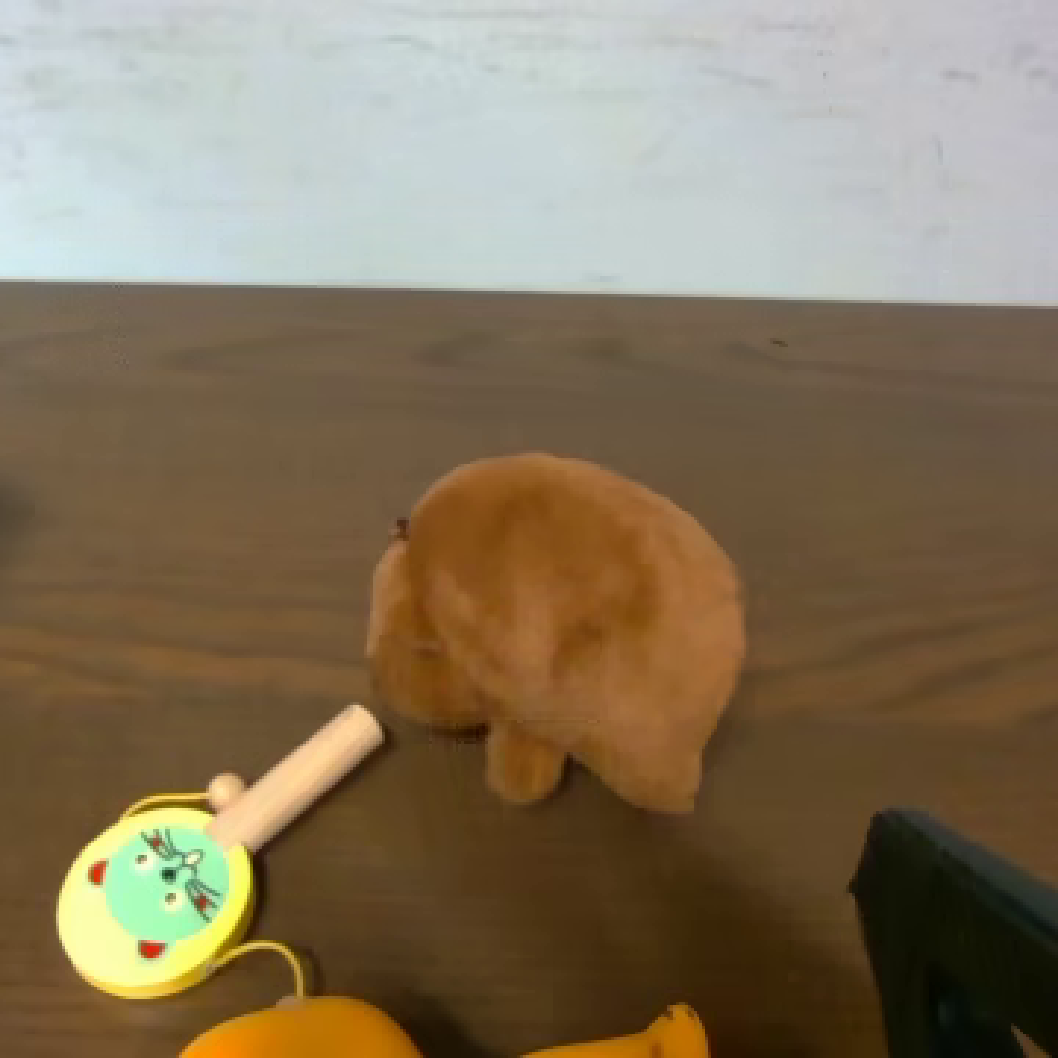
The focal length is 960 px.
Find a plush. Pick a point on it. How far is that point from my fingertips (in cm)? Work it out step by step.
Where the fingertips would meet: at (400, 875), depth: about 9.5 cm
Plush: at (559, 615), depth: about 24.5 cm
Forward = object depth - fingertip depth = 24.5 - 9.5 = 15.0 cm
Right of the fingertips: about 4.1 cm
Down from the fingertips: about -1.2 cm
Distance = sqrt(forward^2 + right^2 + down^2) = sqrt(15.0^2 + 4.1^2 + (-1.2)^2) = 15.6 cm
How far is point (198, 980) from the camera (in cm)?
23.1
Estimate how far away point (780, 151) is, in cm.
54.0
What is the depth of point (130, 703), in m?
0.309
